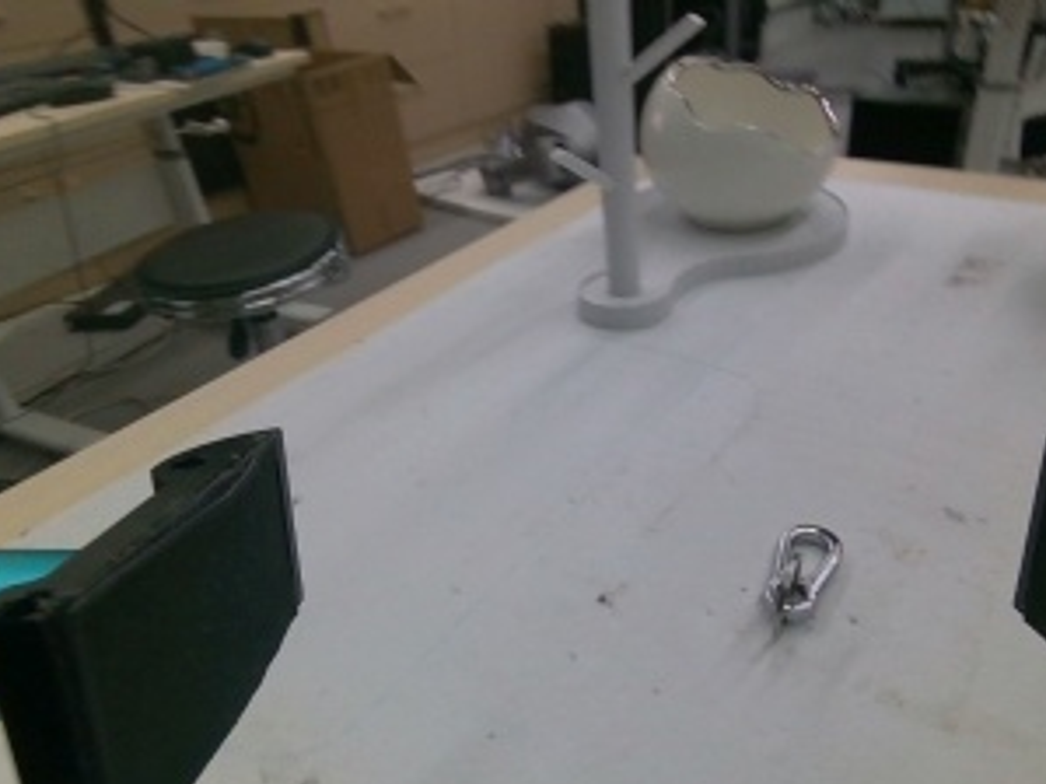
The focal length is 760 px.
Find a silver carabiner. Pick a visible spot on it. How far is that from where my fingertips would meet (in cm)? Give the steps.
Where the fingertips would meet: at (649, 462), depth: about 11.2 cm
Silver carabiner: at (809, 551), depth: about 29.2 cm
Forward = object depth - fingertip depth = 29.2 - 11.2 = 18.0 cm
Right of the fingertips: about 7.9 cm
Down from the fingertips: about 4.5 cm
Straight-line distance = sqrt(forward^2 + right^2 + down^2) = sqrt(18.0^2 + 7.9^2 + 4.5^2) = 20.2 cm
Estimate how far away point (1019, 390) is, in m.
0.375
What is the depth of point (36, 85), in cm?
123.8
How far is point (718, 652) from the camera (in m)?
0.255
